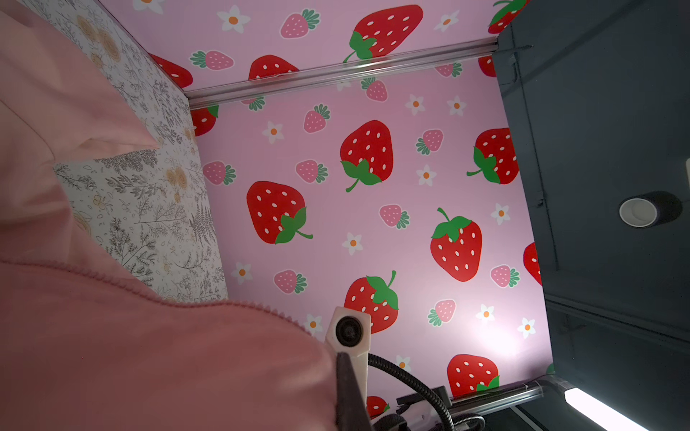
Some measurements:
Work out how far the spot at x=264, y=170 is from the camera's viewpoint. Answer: Roughly 28.1 inches.
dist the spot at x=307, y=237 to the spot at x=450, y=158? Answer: Roughly 19.8 inches.
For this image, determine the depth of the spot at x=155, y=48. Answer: Roughly 20.3 inches.
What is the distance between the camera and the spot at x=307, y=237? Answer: Roughly 28.3 inches.
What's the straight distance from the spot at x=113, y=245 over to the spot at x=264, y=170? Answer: Roughly 17.5 inches.
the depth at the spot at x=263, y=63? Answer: Roughly 25.1 inches.
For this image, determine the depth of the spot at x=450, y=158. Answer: Roughly 29.8 inches.
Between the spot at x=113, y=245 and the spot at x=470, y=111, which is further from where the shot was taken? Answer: The spot at x=470, y=111.
